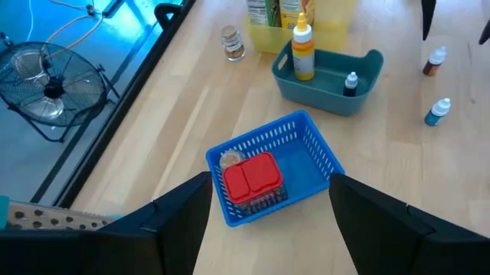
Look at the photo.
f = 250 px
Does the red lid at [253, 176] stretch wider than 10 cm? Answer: No
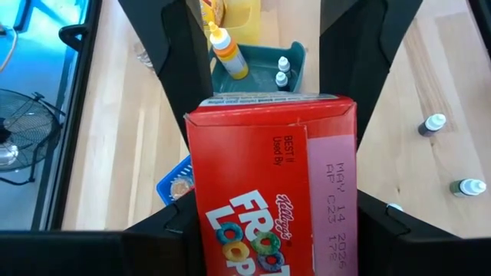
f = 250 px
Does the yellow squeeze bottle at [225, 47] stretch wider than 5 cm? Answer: No
